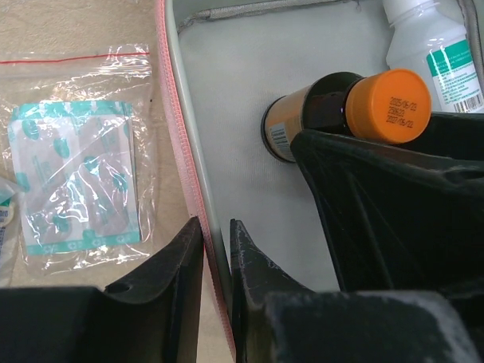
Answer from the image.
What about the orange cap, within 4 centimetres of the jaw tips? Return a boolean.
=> False
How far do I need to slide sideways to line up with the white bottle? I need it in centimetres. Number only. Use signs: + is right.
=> 12.7
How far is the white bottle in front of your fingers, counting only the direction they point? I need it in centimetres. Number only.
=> 9.9
